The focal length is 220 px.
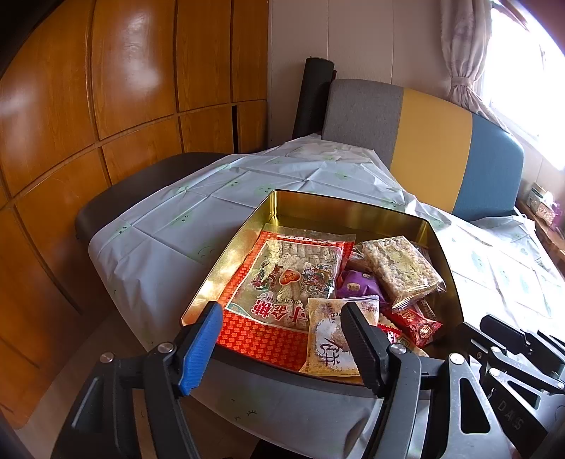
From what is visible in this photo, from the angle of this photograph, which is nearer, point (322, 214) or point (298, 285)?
point (298, 285)

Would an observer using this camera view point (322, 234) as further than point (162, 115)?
No

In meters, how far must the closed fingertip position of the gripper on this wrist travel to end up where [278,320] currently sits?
0.10

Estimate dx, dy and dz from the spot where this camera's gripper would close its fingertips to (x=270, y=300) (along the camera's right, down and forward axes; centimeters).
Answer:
(-1.1, 2.7, 11.4)

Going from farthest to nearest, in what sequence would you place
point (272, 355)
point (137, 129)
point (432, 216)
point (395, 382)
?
1. point (137, 129)
2. point (432, 216)
3. point (272, 355)
4. point (395, 382)

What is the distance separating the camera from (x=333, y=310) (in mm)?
196

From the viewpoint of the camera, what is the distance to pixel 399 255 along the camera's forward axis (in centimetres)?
24.5

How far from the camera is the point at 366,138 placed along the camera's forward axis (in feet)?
2.93

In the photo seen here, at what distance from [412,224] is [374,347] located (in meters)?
0.31

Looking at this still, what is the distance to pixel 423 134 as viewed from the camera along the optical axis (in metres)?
0.74

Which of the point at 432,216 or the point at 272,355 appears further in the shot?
the point at 432,216

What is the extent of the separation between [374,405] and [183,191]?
0.55m

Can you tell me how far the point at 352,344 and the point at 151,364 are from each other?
86 millimetres

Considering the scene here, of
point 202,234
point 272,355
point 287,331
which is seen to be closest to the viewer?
point 272,355

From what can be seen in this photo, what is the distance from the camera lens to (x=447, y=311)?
0.19 m

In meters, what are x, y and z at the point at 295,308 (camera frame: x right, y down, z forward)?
(0.016, 0.067, 0.227)

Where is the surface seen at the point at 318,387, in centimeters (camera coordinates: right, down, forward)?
(3.5, 13.3, 17.2)

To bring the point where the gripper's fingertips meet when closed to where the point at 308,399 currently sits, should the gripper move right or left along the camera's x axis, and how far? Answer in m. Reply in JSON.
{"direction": "right", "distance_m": 0.026}

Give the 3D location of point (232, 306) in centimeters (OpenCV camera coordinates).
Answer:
(-5.4, 6.6, 23.2)

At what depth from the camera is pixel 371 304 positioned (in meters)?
0.20

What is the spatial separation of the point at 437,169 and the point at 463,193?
18.3 centimetres

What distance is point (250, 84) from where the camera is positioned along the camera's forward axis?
104.8 centimetres

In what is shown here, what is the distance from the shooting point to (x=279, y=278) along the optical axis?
0.27 m

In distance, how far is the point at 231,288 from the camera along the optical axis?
251 millimetres

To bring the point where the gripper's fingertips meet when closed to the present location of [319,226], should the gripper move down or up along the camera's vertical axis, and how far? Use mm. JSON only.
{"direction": "up", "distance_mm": 69}

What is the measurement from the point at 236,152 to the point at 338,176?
2.877 ft

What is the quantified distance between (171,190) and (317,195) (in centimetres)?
37.4
